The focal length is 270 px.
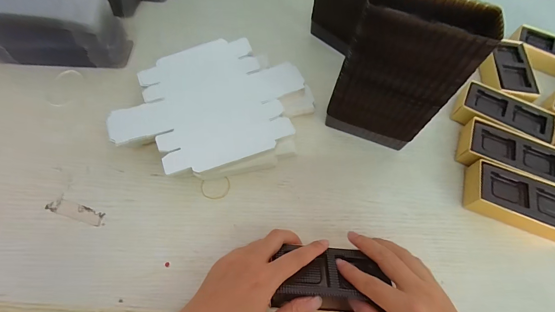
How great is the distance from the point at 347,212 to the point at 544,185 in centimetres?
22.8

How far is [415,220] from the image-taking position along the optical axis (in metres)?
0.323

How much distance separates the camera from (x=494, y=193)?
31.4 centimetres

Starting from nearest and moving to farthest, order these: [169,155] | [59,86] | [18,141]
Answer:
[169,155] → [18,141] → [59,86]

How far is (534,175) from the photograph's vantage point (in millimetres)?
322

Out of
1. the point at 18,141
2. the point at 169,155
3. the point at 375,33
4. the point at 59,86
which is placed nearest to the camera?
the point at 375,33

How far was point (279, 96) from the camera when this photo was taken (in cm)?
36.2

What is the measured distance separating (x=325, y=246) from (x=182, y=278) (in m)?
0.155

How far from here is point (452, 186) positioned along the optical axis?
0.346 metres

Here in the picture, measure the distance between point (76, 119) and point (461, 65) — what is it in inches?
18.11

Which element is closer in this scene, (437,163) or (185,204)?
(185,204)

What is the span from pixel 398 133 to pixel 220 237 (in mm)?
248

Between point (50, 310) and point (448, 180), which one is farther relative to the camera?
point (448, 180)

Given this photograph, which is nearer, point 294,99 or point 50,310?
point 50,310

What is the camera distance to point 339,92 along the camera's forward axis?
0.321 meters

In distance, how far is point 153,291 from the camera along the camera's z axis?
281mm

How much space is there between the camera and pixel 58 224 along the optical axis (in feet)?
0.980

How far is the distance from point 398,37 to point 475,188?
0.202 metres

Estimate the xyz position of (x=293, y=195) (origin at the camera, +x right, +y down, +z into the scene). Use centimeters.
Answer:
(2.0, 4.8, 33.3)

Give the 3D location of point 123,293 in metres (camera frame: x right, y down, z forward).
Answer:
(-0.157, 0.140, 0.275)

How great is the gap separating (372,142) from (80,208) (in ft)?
1.221

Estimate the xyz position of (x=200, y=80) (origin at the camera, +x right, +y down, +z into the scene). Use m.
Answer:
(-0.107, -0.104, 0.374)

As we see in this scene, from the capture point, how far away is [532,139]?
34.6 centimetres
